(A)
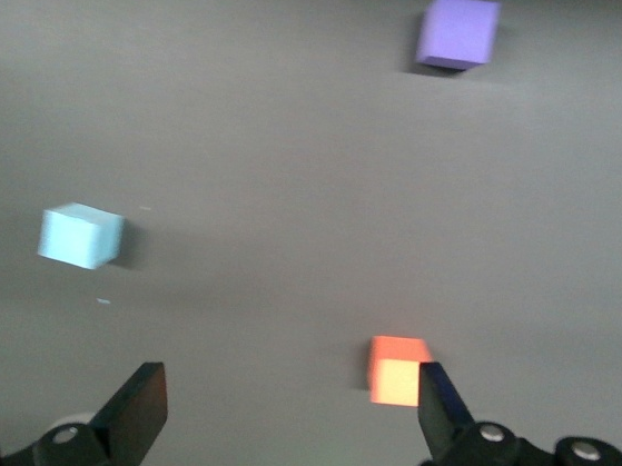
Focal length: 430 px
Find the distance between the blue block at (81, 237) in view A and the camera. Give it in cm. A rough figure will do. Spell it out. fifty-two centimetres
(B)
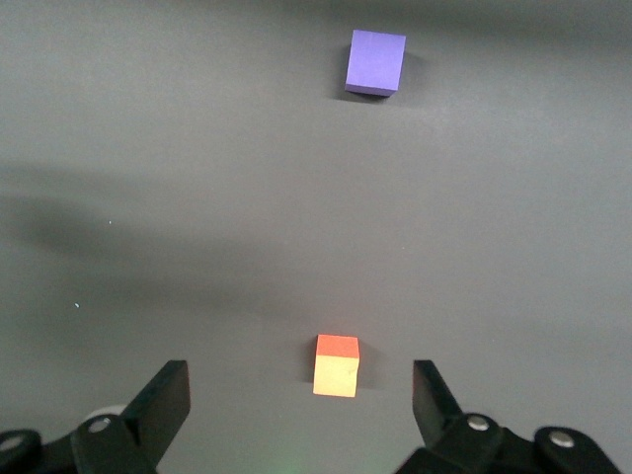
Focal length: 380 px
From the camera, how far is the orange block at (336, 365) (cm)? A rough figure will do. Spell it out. fifty-three centimetres
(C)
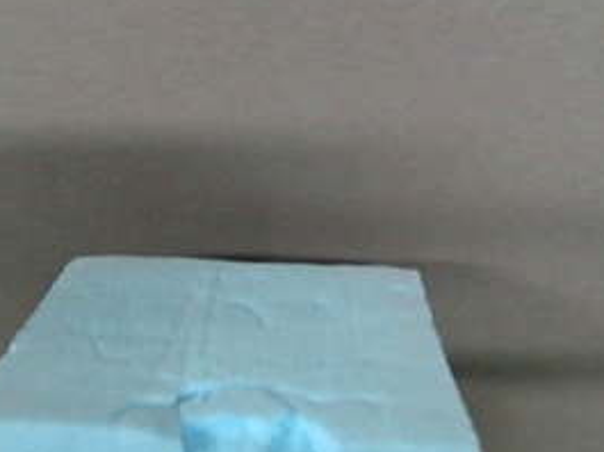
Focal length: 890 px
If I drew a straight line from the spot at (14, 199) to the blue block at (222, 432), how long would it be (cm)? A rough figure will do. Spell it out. nine centimetres
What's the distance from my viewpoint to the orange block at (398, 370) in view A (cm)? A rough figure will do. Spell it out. fifty-three centimetres
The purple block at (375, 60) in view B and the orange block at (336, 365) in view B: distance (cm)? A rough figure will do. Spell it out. forty centimetres
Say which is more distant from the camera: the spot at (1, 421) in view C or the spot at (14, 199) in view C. the spot at (14, 199) in view C
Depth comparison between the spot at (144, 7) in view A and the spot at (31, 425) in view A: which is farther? the spot at (31, 425) in view A
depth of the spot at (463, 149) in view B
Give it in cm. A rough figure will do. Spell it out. fifty-one centimetres
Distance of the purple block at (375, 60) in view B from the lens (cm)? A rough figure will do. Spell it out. forty-four centimetres
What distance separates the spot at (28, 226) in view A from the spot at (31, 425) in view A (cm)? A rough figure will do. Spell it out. thirty-one centimetres
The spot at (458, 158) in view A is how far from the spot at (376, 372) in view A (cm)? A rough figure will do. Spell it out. twenty-nine centimetres
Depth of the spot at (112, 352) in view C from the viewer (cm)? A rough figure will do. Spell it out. twelve centimetres
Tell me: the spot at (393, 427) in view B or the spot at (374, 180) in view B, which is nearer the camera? the spot at (374, 180) in view B
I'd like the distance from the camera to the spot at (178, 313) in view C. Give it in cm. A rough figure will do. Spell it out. fourteen centimetres
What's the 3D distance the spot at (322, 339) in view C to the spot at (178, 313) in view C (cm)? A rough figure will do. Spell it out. two centimetres
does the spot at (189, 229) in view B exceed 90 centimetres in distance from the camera no
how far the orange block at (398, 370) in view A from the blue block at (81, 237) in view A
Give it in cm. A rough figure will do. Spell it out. forty-two centimetres
